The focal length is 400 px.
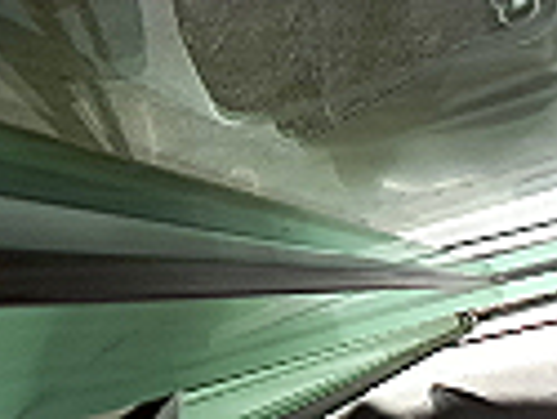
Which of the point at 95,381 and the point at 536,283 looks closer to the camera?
the point at 95,381

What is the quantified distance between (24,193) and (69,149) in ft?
0.070

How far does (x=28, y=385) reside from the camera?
0.319 feet

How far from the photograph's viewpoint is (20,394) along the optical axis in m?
0.096

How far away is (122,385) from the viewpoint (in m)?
0.118

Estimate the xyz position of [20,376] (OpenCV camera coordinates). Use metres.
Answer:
(-0.064, 0.041, 0.095)

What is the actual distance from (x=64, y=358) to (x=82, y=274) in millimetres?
23

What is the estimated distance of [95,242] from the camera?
113mm

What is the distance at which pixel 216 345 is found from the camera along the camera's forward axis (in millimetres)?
157

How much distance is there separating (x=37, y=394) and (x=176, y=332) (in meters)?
0.044

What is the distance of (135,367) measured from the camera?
0.122 metres

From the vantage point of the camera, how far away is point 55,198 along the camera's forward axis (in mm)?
105

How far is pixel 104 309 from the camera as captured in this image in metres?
0.107

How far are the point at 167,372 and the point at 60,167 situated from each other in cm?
7.6

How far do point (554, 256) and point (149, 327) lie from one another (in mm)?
787

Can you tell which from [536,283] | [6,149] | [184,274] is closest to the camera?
[6,149]

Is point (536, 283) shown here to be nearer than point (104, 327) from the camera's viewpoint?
No

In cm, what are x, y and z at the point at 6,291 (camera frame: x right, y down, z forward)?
(-6.2, 1.9, 8.7)

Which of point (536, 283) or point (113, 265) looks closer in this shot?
point (113, 265)

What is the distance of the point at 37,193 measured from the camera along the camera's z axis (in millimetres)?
101

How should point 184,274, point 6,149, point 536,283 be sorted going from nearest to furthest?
point 6,149
point 184,274
point 536,283

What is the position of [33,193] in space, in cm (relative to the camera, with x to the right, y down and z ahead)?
(-6.4, -0.4, 10.0)

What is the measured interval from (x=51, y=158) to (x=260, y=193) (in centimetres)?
11.7
